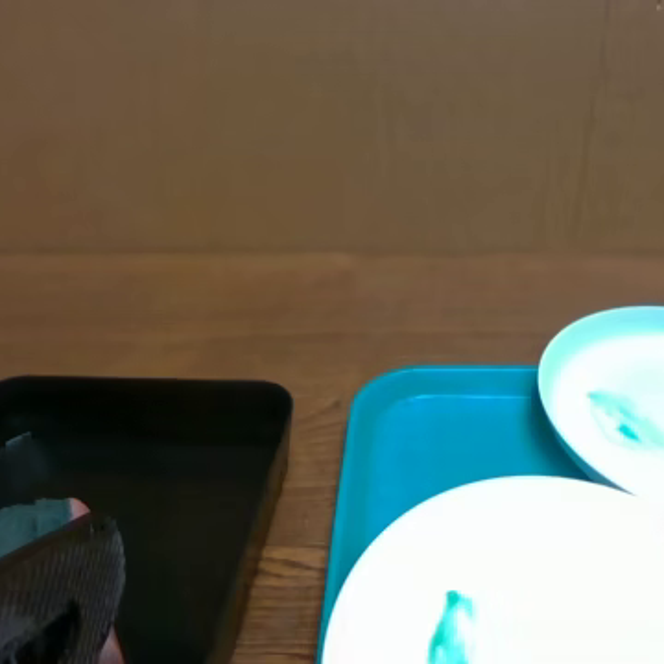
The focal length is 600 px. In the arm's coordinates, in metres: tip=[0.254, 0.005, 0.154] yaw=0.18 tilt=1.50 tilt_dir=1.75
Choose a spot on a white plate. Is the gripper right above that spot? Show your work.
White plate: at (563, 572)
Where the gripper would land: below the image
Error right in the image: about 0.073 m
Error up in the image: about 0.120 m
Image right, in the arm's axes = (cos(yaw), sin(yaw)) = (cos(0.18), sin(0.18)) = (0.984, 0.179)
Image up, in the arm's axes = (-sin(yaw), cos(yaw)) = (-0.179, 0.984)
Move = error right * image right + error up * image up = 0.073 * (0.984, 0.179) + 0.120 * (-0.179, 0.984) = (0.050, 0.131) m
New position = tip + move = (0.254, 0.005) + (0.050, 0.131) = (0.304, 0.136) m
Length of the move = sqrt(0.050^2 + 0.131^2) = 0.140 m
Lined up (within 0.02 m)? 0.140 >= 0.02, so no
